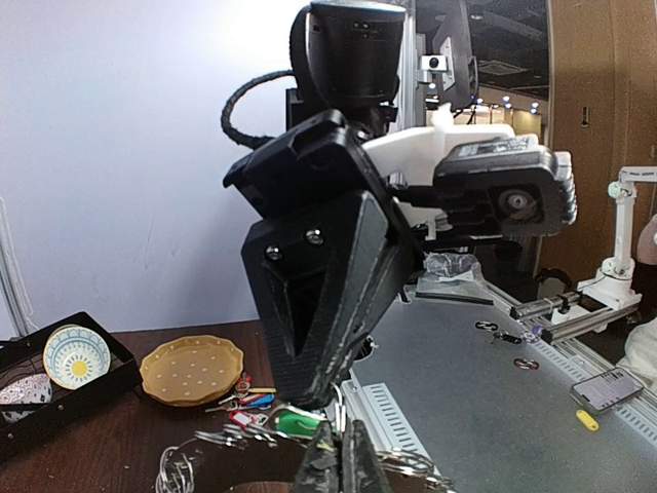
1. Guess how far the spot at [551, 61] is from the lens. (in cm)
222.7
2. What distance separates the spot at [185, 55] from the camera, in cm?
59.1
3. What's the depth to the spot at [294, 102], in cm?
24.6
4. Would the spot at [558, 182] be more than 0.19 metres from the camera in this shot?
no
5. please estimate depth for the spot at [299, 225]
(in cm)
14.0
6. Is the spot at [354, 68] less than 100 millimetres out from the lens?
no
